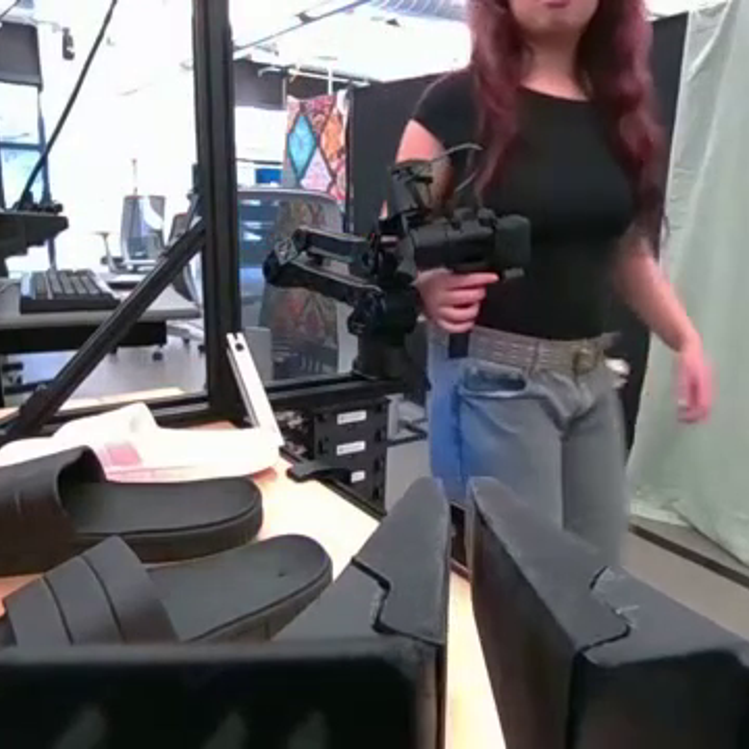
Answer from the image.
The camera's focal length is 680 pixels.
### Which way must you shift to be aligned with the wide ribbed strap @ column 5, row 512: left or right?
Confirmed: left.

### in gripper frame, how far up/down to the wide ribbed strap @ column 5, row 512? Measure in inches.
Shift 7.1 in down.

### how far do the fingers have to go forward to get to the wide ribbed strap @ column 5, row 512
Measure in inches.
Approx. 11.6 in.

